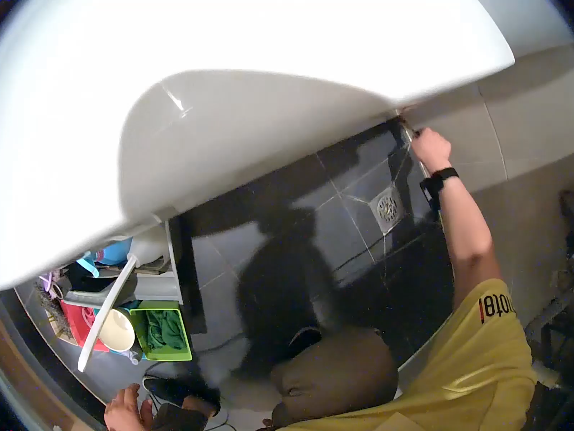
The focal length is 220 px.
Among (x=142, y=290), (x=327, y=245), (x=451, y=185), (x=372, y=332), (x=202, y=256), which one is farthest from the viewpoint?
(x=372, y=332)

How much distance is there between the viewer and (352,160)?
508mm

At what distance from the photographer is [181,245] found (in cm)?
42.4

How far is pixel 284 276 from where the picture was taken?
1.605 feet

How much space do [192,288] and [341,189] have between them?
1.344 ft

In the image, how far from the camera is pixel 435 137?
35.6 cm

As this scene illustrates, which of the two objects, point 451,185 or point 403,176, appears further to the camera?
point 403,176

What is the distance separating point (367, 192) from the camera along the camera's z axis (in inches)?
20.83

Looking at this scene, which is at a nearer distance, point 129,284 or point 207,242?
point 129,284

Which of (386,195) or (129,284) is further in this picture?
(386,195)

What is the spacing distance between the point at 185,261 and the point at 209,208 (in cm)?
12.5

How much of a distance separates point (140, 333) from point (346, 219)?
1.660ft

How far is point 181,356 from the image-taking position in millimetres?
310

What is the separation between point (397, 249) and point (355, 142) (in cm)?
31.9

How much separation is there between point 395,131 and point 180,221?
1.948 feet

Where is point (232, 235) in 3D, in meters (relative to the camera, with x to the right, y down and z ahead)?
(-0.115, 0.043, 0.456)

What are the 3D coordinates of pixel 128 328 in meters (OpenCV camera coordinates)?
(-0.313, 0.221, 0.305)

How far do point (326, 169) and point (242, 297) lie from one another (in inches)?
13.70

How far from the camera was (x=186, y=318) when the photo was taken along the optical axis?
1.437ft

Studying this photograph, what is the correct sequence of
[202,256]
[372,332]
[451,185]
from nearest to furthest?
1. [451,185]
2. [202,256]
3. [372,332]

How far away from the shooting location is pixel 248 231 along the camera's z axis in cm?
46.3

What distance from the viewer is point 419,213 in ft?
1.905

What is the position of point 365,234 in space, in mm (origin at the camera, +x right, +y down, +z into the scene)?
(199, 47, 533)
